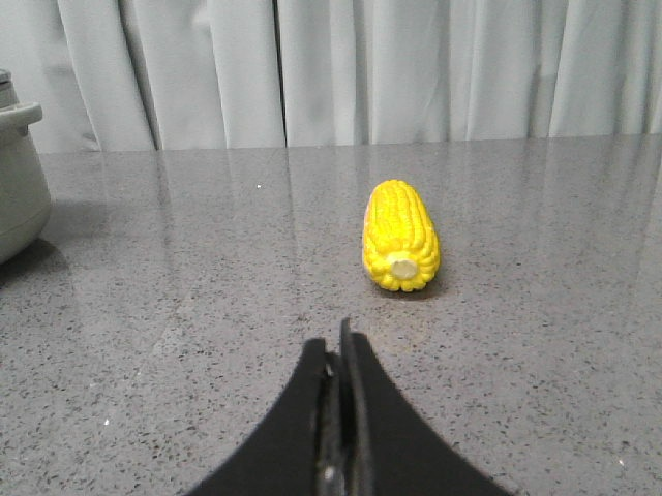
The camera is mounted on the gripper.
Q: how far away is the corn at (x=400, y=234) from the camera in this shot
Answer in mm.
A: 328 mm
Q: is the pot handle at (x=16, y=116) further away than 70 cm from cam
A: no
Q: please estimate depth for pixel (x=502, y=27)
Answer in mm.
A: 684 mm
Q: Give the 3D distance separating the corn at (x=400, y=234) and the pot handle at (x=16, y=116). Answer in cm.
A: 26.7 cm
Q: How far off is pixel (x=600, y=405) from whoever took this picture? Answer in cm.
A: 23.7 cm
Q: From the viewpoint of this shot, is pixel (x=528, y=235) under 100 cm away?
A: yes
